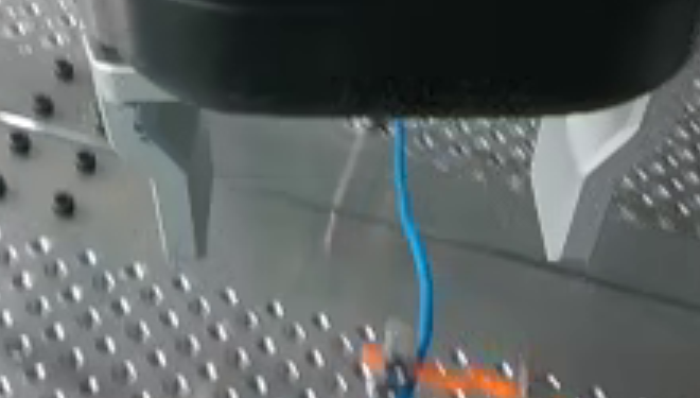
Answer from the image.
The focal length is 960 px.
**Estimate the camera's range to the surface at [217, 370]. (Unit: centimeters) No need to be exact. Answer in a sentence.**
In camera coordinates, the surface at [217, 370] has a depth of 37 cm.

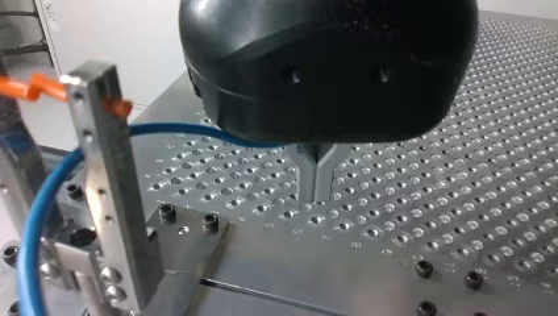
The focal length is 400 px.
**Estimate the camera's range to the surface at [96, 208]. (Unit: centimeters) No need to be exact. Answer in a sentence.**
In camera coordinates, the surface at [96, 208] has a depth of 8 cm.

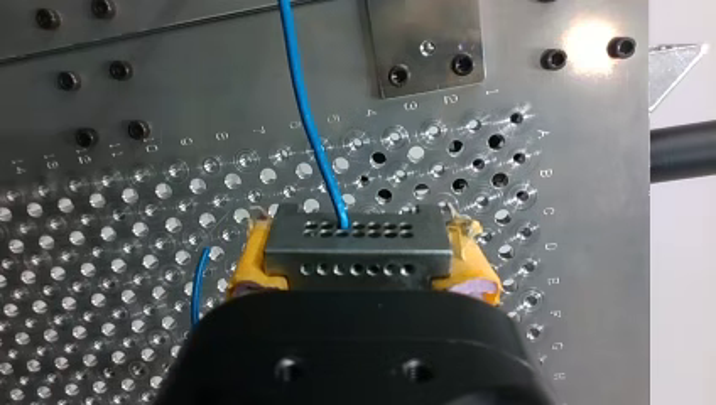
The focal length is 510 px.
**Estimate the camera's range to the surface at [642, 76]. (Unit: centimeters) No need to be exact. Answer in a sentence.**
In camera coordinates, the surface at [642, 76] has a depth of 26 cm.

